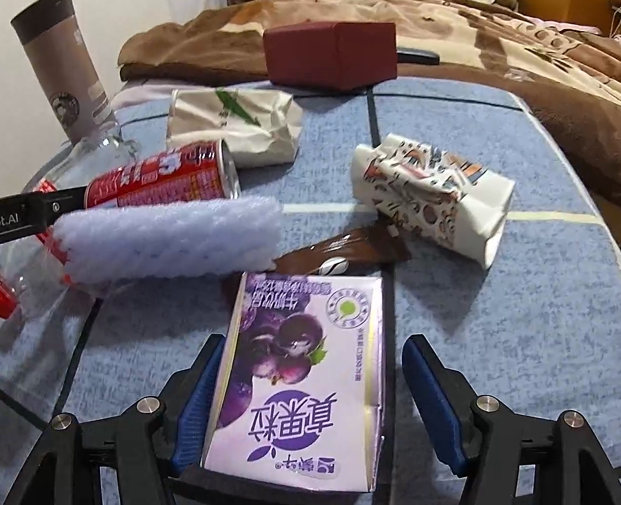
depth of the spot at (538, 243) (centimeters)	14.8
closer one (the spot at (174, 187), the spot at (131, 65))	spot at (174, 187)
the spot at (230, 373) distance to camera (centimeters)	9.3
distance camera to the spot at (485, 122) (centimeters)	22.9
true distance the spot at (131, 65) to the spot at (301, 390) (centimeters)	67.1
